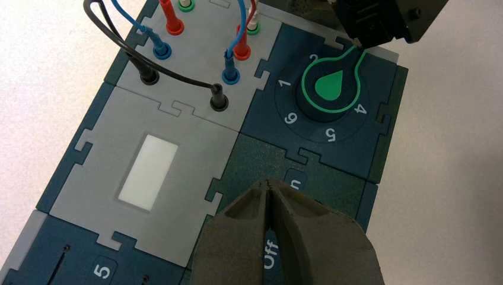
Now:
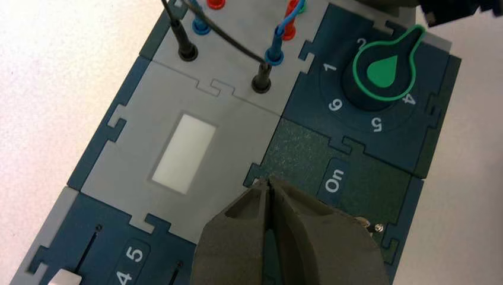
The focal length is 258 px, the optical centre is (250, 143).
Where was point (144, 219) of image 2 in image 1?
[111, 237]
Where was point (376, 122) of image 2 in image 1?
[330, 132]
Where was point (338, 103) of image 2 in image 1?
[294, 117]
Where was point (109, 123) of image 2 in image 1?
[76, 147]
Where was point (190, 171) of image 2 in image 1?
[154, 189]
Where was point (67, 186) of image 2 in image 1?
[36, 210]
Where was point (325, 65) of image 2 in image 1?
[280, 81]
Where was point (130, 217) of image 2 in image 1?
[97, 235]
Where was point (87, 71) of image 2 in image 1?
[63, 95]
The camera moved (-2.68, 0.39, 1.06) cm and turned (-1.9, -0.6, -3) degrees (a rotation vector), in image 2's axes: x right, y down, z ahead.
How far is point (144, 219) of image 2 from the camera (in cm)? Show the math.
In image 1: (111, 237)
Lens distortion: small
With the camera's turn undone = (111, 237) rotated by (1.9, 0.6, 3) degrees = (112, 220)
Parallax in x = 112 - 144 = -32 px
Pixels from centre = 112 - 250 = -138 px
Depth = (focal length * move right - pixels from centre * move ahead) / parallax = (258 * (-2.68) - (-138) * 1.06) / (-32) = (-691.44 - (-146.28)) / (-32) = -545.16 / (-32) = 17.0 cm
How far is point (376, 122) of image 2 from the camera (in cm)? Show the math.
In image 1: (330, 132)
Lens distortion: small
With the camera's turn undone = (330, 132) rotated by (1.9, 0.6, 3) degrees = (334, 128)
Parallax in x = 334 - 376 = -42 px
Pixels from centre = 334 - 250 = 84 px
Depth = (focal length * move right - pixels from centre * move ahead) / parallax = (258 * (-2.68) - 84 * 1.06) / (-42) = (-691.44 - 89.04) / (-42) = -780.48 / (-42) = 18.6 cm
